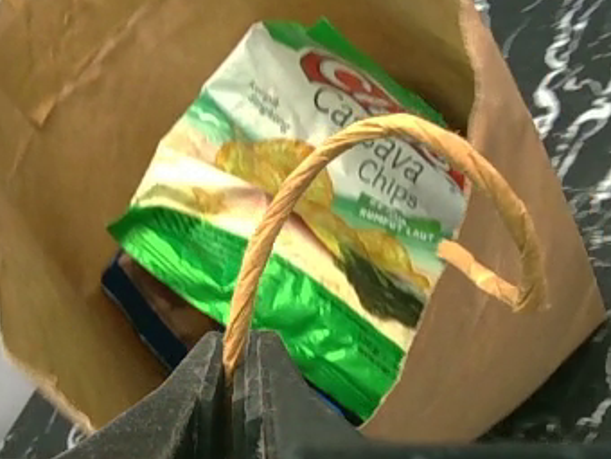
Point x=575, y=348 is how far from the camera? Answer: 16.7 inches.
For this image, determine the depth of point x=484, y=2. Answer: 25.7 inches.
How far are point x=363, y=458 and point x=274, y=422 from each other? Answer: 2.2 inches.
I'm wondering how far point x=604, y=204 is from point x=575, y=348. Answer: 4.5 inches.
